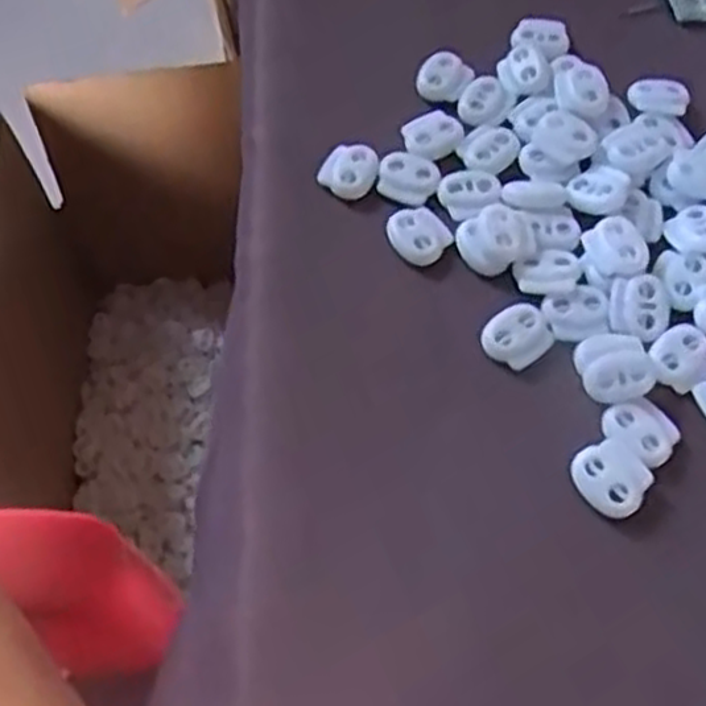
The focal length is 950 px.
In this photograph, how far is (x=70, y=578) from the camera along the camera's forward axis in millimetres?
330

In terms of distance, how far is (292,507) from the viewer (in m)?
0.285

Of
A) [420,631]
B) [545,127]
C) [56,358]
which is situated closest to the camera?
[420,631]

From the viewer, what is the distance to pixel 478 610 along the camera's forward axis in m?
0.270

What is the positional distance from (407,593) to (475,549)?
23 millimetres

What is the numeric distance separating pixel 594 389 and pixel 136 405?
0.552 m

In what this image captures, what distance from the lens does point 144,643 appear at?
36.3 centimetres

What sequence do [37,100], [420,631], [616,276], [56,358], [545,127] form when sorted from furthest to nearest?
1. [56,358]
2. [37,100]
3. [545,127]
4. [616,276]
5. [420,631]

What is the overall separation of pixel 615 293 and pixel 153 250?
60.1 cm

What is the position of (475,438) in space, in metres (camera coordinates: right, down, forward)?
(0.037, 0.026, 0.290)

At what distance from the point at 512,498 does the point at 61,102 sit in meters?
0.522

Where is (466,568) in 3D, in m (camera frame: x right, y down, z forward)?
(0.032, 0.061, 0.274)

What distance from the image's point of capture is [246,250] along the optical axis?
0.345m

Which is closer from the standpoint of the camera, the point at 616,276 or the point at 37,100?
the point at 616,276

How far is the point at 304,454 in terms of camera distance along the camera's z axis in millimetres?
291

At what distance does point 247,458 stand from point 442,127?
14.2 cm

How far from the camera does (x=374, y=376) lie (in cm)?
30.2

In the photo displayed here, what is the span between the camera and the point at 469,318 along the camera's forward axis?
12.27 inches

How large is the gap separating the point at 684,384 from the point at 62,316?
588 millimetres

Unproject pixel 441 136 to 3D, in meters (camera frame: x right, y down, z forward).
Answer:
(0.032, -0.079, 0.344)

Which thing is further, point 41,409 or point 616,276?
point 41,409

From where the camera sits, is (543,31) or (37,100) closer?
(543,31)

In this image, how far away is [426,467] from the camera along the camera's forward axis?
28.6 centimetres
